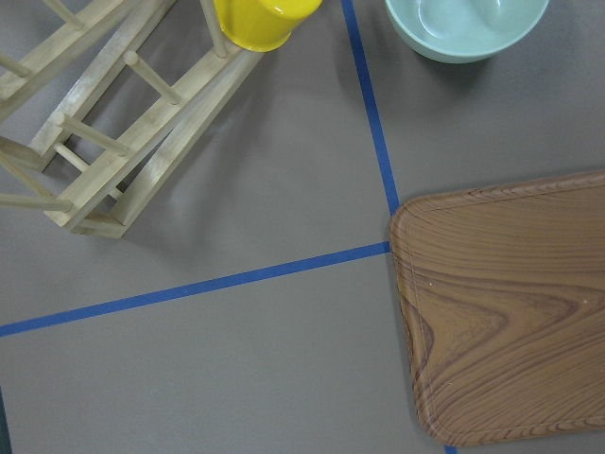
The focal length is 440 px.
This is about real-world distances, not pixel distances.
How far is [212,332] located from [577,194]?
0.344 metres

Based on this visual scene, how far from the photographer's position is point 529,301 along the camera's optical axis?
14.82 inches

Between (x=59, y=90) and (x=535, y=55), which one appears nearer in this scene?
(x=535, y=55)

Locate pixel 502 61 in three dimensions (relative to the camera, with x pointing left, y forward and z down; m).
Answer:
(-0.181, 0.399, -0.153)

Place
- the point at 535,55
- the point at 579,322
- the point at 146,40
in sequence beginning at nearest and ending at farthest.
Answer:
1. the point at 579,322
2. the point at 535,55
3. the point at 146,40

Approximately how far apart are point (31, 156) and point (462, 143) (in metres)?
0.393

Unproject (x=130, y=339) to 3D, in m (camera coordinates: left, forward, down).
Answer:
(0.160, 0.409, 0.102)

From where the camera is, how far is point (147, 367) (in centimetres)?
40.6

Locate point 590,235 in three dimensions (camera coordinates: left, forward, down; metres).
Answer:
(-0.246, 0.376, 0.005)

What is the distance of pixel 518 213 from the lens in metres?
0.380

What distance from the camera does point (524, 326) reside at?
0.376 meters

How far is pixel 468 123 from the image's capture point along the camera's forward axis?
0.398m

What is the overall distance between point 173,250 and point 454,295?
0.256 meters

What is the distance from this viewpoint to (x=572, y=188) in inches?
14.88

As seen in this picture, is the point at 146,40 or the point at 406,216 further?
the point at 146,40

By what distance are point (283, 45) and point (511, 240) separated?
0.273 meters

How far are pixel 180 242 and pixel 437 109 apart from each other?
0.267 m

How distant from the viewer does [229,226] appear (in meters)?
0.408

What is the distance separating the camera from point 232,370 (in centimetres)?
40.0

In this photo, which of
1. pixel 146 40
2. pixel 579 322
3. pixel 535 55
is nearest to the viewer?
pixel 579 322

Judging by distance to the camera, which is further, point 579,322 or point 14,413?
point 14,413

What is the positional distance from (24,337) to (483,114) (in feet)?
1.560

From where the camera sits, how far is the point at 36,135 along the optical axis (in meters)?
0.409
